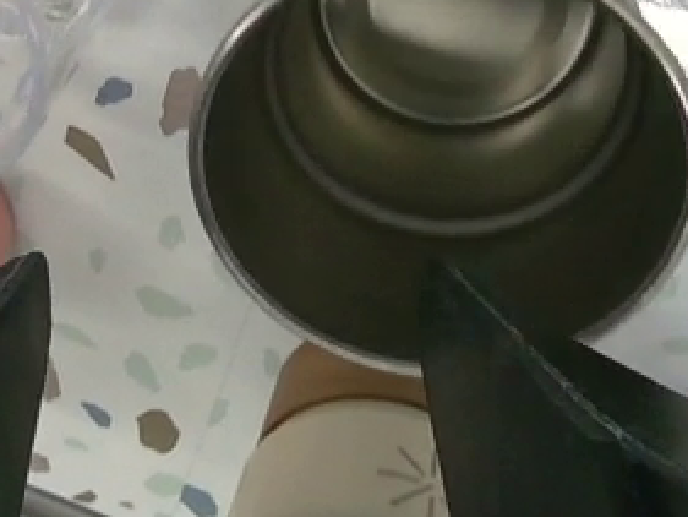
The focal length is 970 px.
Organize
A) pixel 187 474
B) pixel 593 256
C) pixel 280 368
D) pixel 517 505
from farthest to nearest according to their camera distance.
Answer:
pixel 187 474 > pixel 280 368 > pixel 593 256 > pixel 517 505

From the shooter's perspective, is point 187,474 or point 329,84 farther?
point 187,474

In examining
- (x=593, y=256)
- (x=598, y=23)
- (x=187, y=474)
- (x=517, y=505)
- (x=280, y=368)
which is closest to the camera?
(x=517, y=505)

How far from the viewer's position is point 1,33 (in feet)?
0.778

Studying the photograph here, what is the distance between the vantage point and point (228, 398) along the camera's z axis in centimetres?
29.9

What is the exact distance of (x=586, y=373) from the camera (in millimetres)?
100

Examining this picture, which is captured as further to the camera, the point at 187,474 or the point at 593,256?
the point at 187,474

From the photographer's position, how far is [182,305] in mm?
281

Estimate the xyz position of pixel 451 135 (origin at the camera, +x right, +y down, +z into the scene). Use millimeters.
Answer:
(25, -29, 231)

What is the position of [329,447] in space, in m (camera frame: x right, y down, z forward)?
(-0.004, 0.042, 0.225)

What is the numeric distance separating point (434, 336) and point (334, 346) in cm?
3.8

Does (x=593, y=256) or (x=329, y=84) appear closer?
(x=593, y=256)

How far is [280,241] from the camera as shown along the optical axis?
180 millimetres

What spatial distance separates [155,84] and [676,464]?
7.53 inches

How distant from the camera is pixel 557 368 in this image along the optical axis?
0.101m

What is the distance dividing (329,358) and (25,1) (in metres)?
0.121

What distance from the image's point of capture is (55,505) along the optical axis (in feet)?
1.128

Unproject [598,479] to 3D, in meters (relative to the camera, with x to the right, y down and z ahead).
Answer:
(0.019, 0.017, 0.078)

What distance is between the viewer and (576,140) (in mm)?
204

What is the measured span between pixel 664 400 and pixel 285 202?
0.106 meters

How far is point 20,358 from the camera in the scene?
0.125 metres
